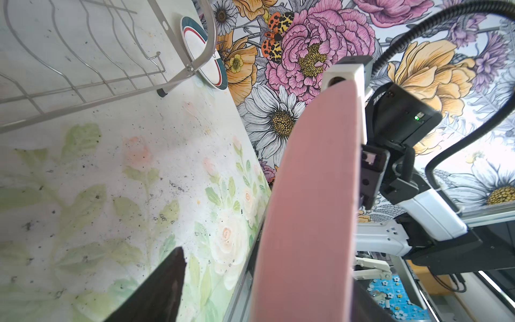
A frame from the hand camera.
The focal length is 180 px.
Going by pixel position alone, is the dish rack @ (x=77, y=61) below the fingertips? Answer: No.
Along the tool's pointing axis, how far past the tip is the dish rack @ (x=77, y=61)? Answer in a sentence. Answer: I'd say 0.185 m.
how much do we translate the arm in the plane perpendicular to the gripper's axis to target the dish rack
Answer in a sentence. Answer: That's 0.214 m to the left and 0.085 m up.
